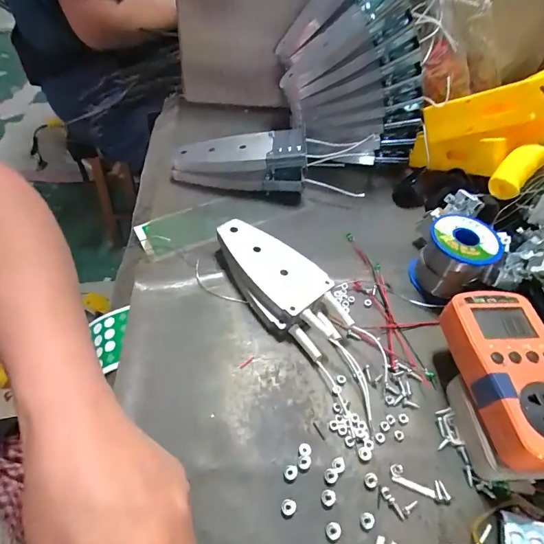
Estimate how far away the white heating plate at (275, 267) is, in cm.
37.4
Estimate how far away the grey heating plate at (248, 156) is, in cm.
46.5
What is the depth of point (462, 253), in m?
0.352
